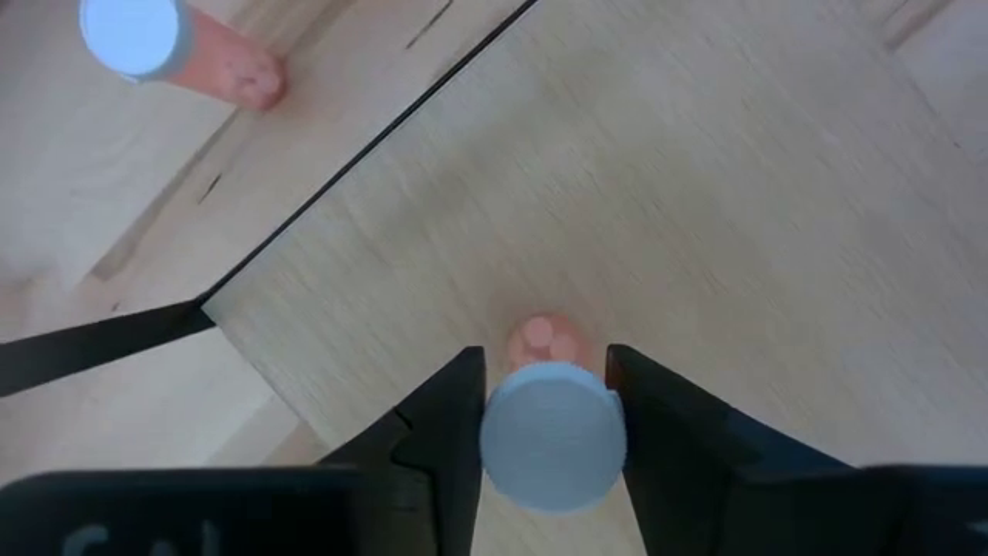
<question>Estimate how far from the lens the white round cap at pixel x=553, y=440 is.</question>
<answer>Roughly 0.082 m.</answer>
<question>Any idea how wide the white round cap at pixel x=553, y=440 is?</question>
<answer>Roughly 0.024 m.</answer>
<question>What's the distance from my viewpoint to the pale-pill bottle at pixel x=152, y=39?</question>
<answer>Roughly 0.124 m.</answer>
